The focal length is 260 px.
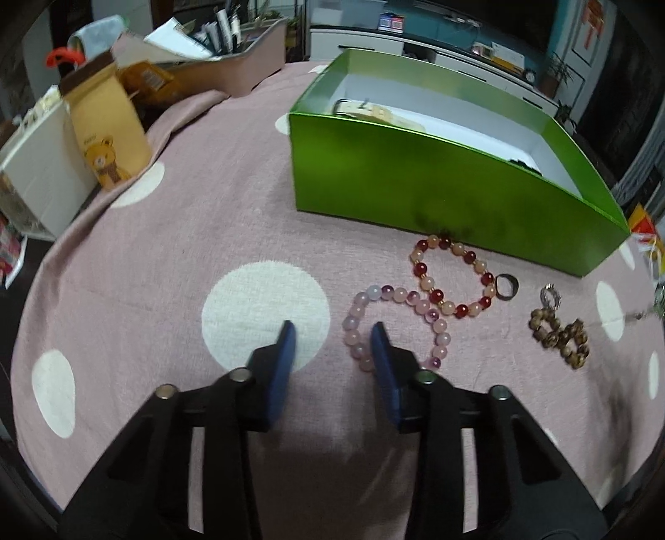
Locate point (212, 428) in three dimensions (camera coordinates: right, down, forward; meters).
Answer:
(-0.033, 0.045, 0.053)

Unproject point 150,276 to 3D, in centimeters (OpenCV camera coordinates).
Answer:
(-12.1, 0.9, 13.8)

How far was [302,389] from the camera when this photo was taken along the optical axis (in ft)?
0.372

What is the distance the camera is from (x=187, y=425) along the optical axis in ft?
0.206

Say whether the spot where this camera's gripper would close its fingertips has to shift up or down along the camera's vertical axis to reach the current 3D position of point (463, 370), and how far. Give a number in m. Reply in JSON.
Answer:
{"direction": "down", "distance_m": 0.025}

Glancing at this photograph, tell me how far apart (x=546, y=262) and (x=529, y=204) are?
7.5 cm

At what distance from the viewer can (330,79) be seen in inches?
6.83

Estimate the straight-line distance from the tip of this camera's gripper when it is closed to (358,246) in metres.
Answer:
0.055

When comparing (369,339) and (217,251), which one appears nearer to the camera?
(369,339)

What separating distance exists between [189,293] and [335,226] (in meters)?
0.102

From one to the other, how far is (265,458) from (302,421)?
1.09 inches

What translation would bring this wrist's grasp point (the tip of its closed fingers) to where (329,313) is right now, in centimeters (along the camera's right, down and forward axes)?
(-0.1, -0.8, 0.5)

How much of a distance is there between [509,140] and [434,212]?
0.245 m

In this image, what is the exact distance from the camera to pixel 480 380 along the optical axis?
0.381 feet

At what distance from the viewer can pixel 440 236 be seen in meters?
0.164

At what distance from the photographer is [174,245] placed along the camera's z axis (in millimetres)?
151

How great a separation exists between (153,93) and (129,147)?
0.395 feet

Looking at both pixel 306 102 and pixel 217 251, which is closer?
pixel 306 102

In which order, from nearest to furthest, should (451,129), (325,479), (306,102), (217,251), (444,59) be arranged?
(325,479)
(306,102)
(217,251)
(451,129)
(444,59)

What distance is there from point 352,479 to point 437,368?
7.3cm

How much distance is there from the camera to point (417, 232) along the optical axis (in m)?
0.167

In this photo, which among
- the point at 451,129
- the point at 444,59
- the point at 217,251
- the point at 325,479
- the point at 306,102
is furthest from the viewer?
the point at 444,59

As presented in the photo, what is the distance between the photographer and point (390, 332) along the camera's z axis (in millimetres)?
131

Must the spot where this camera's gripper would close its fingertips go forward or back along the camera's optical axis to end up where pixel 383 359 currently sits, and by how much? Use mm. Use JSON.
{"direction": "back", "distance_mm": 37}

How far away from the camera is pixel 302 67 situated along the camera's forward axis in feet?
1.146

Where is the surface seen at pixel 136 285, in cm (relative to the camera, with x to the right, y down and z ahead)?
(-13.1, 1.5, 13.4)

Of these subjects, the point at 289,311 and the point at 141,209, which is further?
the point at 141,209
